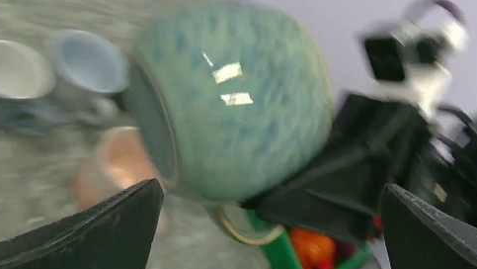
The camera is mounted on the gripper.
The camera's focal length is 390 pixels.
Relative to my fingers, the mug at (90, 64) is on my left.
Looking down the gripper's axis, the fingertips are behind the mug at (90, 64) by 29.1 cm.
